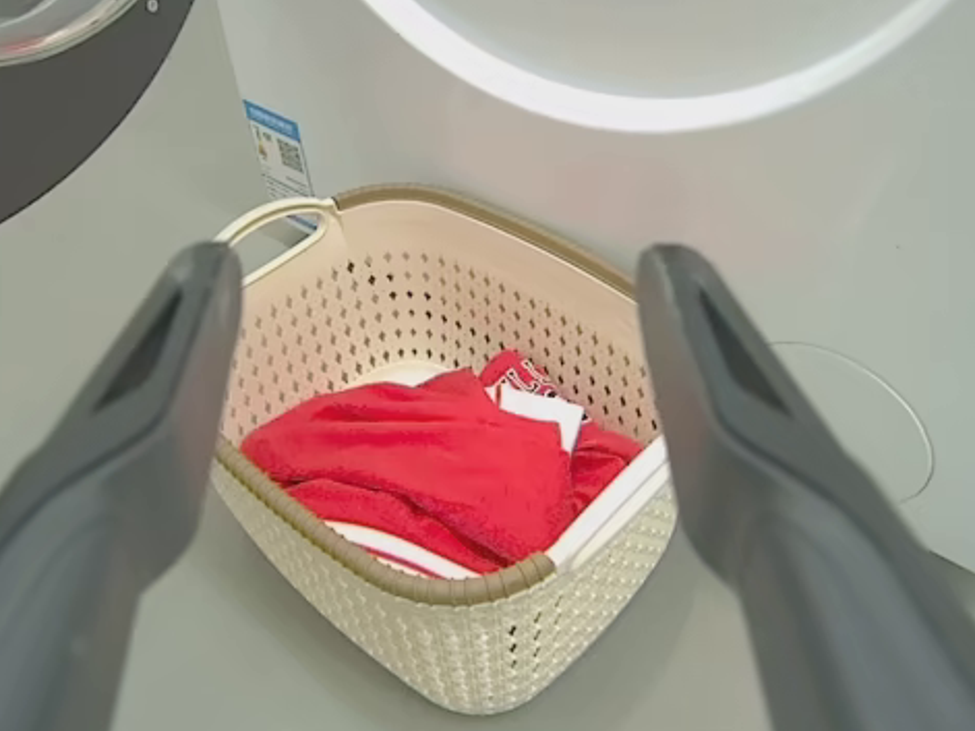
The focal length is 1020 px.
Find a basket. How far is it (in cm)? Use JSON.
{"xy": [423, 282], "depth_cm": 67.3}
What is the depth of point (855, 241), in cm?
47.9
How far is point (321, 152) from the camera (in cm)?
73.6
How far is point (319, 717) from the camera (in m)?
0.53
